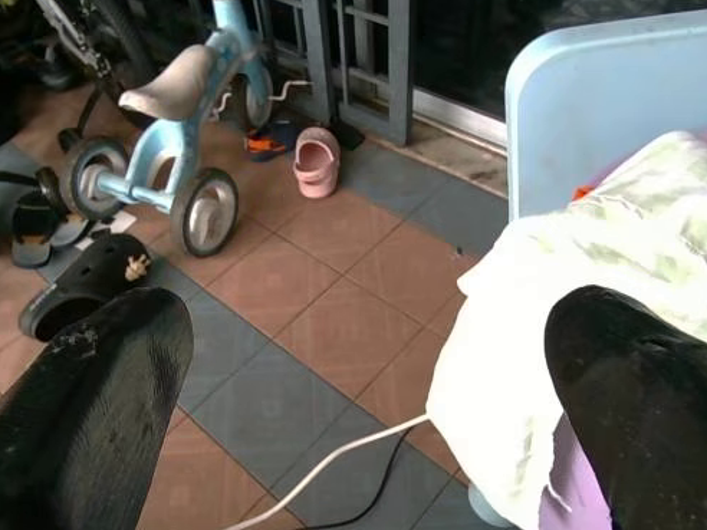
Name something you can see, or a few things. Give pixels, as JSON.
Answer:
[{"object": "white cable", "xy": [315, 471]}]

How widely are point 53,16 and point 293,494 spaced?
1221mm

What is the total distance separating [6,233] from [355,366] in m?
0.836

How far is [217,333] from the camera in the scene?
1051mm

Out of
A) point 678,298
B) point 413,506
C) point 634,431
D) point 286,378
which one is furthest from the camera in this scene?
point 286,378

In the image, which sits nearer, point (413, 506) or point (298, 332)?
point (413, 506)

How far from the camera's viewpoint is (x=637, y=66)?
1.260 feet

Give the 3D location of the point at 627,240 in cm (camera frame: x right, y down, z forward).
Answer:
(12.9, -1.1, 27.8)

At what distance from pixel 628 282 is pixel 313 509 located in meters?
0.708

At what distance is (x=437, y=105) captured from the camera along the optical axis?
1340mm

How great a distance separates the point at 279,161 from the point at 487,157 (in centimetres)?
46.3

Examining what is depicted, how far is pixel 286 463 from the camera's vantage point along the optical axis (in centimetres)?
89.7

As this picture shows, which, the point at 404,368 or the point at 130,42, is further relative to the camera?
the point at 130,42

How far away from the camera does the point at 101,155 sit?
1.191 metres

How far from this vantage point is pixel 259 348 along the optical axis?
3.363 feet

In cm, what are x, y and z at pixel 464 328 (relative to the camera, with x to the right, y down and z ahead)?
(6.5, 3.7, 34.4)

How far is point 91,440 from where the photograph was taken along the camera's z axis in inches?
2.44

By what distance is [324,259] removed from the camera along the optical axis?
1.141 m
